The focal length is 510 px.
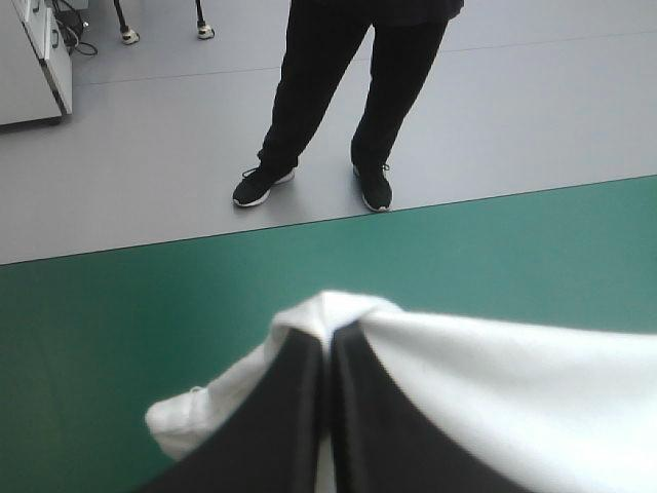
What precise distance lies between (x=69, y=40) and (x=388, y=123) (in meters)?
1.645

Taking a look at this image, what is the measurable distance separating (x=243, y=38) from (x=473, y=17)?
1.166m

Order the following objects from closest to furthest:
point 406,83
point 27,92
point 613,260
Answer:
point 613,260
point 406,83
point 27,92

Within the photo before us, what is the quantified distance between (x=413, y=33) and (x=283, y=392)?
4.000ft

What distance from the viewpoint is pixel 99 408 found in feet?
1.736

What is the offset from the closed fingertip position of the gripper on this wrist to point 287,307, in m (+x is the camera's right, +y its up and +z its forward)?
(-0.045, -0.073, 0.491)

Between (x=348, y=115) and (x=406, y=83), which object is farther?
(x=348, y=115)

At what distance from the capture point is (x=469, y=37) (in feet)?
8.129

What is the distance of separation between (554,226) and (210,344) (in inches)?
19.10

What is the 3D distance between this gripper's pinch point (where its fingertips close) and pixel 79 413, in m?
0.505

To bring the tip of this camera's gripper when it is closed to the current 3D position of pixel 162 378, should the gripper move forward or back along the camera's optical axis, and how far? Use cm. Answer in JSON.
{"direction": "forward", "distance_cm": 43.1}

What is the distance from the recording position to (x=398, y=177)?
185.7cm

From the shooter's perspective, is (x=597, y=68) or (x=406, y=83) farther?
(x=597, y=68)

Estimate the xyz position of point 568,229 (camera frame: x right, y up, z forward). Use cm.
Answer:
(33.6, -1.1, 70.5)

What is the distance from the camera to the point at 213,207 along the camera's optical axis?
1784mm

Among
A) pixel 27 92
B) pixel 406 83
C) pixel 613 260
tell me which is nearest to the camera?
pixel 613 260

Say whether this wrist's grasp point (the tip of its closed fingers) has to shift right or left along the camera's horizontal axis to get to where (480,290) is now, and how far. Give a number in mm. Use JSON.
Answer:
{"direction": "right", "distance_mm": 194}

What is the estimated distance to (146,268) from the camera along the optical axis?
0.642m

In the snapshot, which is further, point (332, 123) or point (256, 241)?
point (332, 123)

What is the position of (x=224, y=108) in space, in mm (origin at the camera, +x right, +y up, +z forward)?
(-422, 478, 2148)

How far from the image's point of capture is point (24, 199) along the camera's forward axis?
1.782 meters

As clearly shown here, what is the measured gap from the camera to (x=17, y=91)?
6.185 feet

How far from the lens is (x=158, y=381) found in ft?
1.802

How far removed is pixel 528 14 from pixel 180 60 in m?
1.760

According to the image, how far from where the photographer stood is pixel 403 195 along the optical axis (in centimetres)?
179.9

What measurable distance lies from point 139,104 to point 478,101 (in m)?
1.432

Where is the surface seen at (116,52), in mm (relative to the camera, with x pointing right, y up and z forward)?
(-964, 783, 2377)
